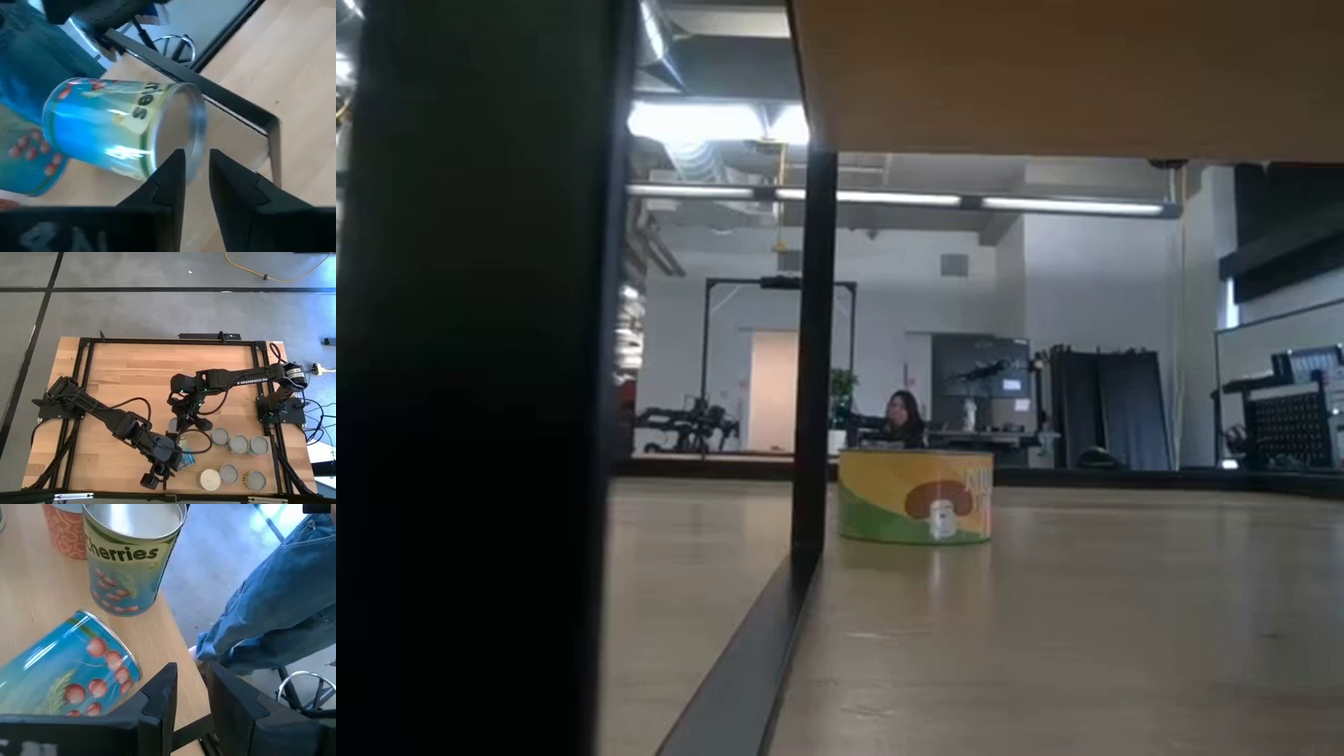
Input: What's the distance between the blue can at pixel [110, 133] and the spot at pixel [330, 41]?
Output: 14.2 inches
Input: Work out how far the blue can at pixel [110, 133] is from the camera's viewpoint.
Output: 4.8 inches
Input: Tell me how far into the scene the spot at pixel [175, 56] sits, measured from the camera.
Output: 55.1 inches
